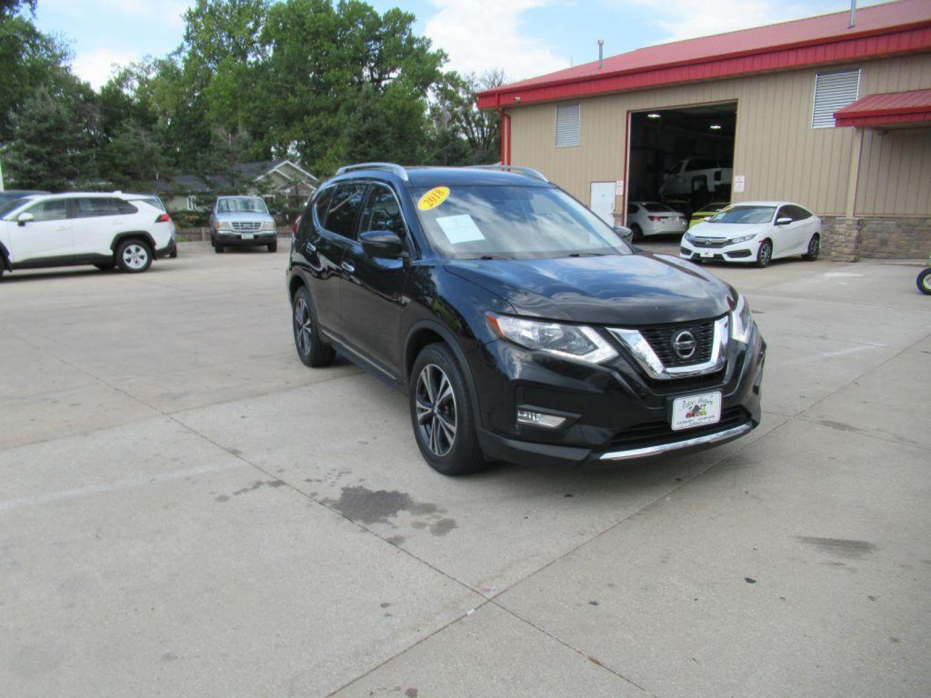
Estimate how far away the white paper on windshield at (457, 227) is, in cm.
459.0
